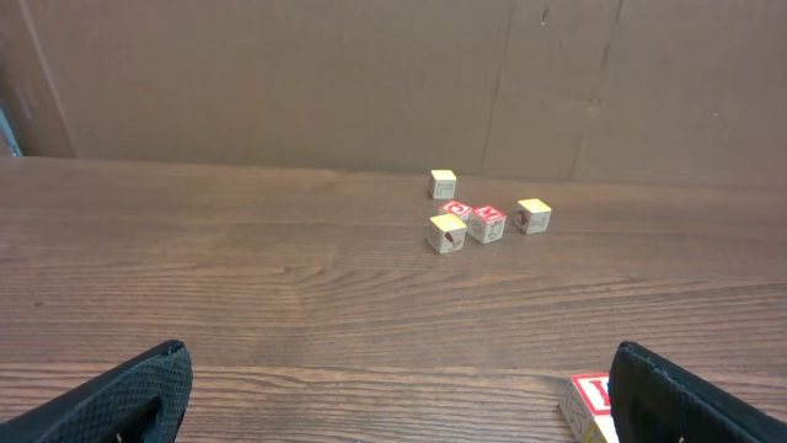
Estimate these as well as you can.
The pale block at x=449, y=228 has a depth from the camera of 42 cm.
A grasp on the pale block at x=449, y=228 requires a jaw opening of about 4 cm.
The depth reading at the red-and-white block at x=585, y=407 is 25 cm.
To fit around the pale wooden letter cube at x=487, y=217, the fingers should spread 4 cm.
